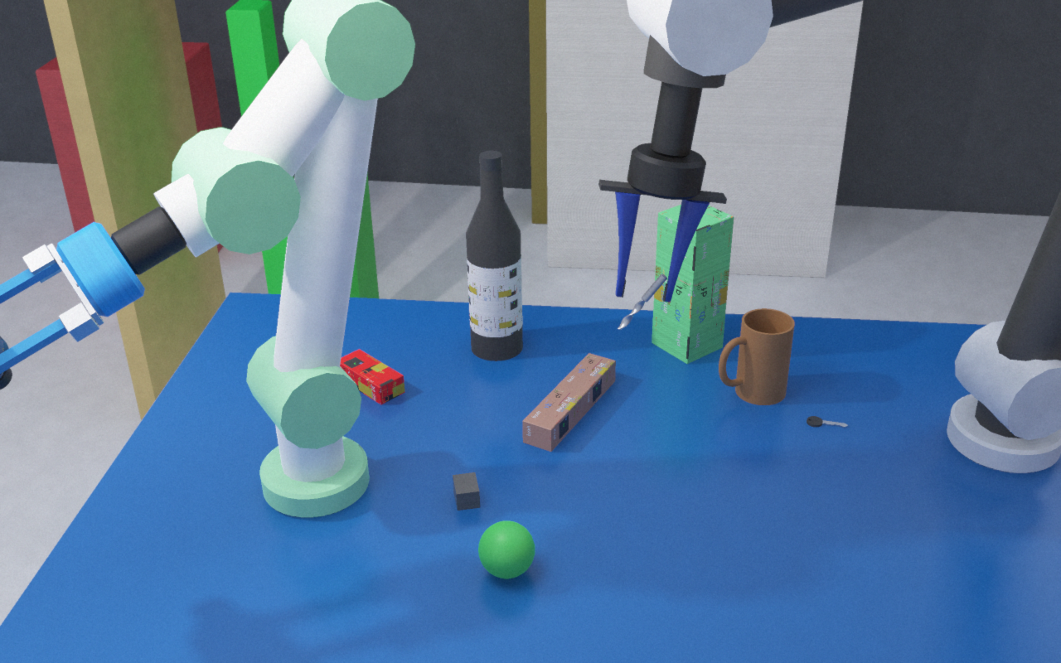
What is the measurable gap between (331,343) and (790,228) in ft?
7.887

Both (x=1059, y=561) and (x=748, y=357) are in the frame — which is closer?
(x=1059, y=561)

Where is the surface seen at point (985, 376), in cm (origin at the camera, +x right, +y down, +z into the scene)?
(55.5, 5.5, 138.5)

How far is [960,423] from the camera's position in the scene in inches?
56.24

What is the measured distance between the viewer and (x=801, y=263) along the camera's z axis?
3.488 m

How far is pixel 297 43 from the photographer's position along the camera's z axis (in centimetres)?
114.5

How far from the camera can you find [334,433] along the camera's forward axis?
1.307 m

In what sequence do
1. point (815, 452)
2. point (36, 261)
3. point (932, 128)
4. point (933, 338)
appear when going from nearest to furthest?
point (36, 261) → point (815, 452) → point (933, 338) → point (932, 128)

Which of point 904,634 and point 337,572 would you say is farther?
point 337,572

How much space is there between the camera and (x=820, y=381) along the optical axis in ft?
5.175

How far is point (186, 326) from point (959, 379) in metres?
2.125

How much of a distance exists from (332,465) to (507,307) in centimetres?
37.1

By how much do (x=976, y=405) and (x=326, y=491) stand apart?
0.828m

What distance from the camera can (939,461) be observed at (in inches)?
55.93

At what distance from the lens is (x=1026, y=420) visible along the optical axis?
4.469ft

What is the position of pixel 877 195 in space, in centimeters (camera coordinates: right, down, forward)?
(119.7, -46.8, 392.1)

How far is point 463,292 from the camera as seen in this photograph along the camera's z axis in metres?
3.461
